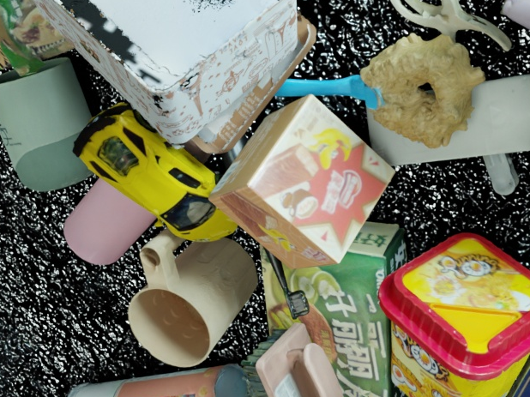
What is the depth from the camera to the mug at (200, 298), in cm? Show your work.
Opposite edges: (167, 230), (168, 365)
Actual size parallel to the image plane ≈ 12.4 cm
Size in the image = √((168 − 167)² + (365 − 230)²) = 135 px
Focal length ≈ 790 px
Distance from the camera = focal length × actual size / size in the image = 790 × 12.4 / 135 = 72.6 cm
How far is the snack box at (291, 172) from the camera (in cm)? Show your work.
Opposite edges: (250, 136), (359, 231)
Actual size parallel to the image plane ≈ 11.2 cm
Size in the image = √((359 − 250)² + (231 − 136)²) = 145 px
Distance from the camera = focal length × actual size / size in the image = 790 × 11.2 / 145 = 61.0 cm
